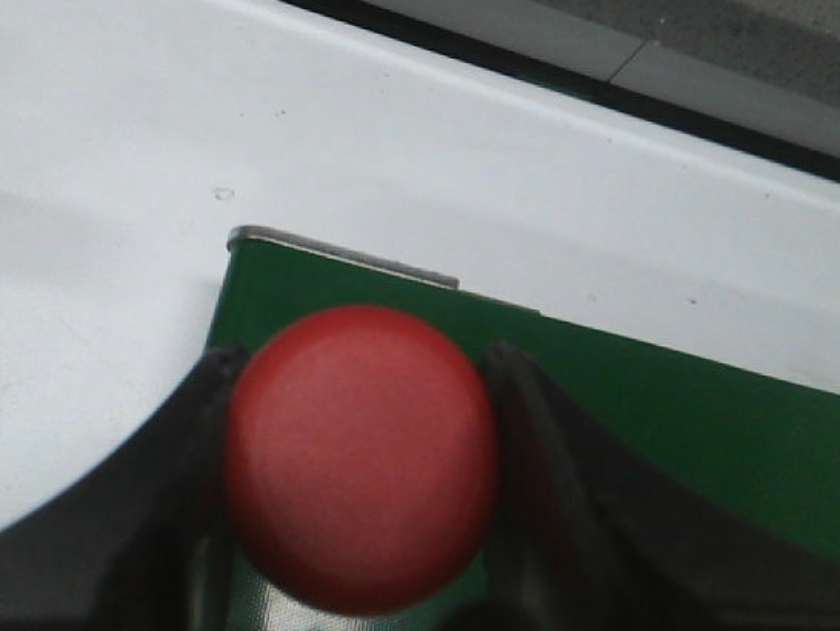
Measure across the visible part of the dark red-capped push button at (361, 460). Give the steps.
Actual span ≈ 3.6 cm
Endpoints: (225, 460), (496, 460)
Span in the image = 496 - 225 = 271 px
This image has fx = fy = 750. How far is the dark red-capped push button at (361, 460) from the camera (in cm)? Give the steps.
Distance from the camera = focal length · actual span / span in the image = 750 · 3.6 / 271 = 10.0 cm
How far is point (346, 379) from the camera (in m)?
0.101
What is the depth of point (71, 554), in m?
0.066
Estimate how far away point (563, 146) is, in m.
0.397
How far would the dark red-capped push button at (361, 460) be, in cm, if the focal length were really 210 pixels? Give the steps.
Distance from the camera = focal length · actual span / span in the image = 210 · 3.6 / 271 = 2.8 cm
